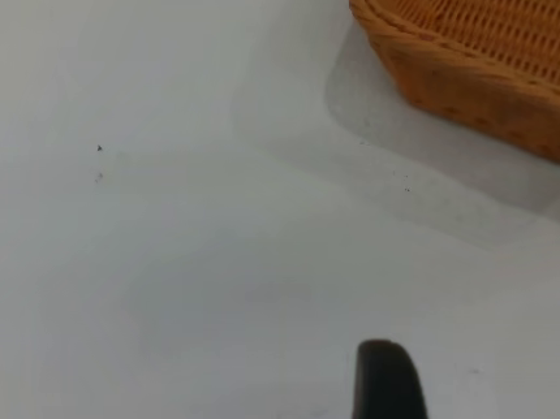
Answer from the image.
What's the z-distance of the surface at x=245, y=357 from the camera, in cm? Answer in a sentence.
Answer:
The surface at x=245, y=357 lies at roughly 44.0 cm from the camera.
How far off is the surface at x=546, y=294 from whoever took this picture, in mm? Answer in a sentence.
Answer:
The surface at x=546, y=294 has a depth from the camera of 453 mm.
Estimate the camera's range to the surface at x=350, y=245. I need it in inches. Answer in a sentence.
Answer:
Seen from the camera, the surface at x=350, y=245 lies at a depth of 18.5 in.
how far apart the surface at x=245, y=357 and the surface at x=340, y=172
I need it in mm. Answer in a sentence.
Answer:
The Euclidean distance from the surface at x=245, y=357 to the surface at x=340, y=172 measures 130 mm.
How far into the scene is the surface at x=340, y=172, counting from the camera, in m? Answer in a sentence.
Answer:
Seen from the camera, the surface at x=340, y=172 lies at a depth of 0.492 m.
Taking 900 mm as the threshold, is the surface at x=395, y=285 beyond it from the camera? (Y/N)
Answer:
N
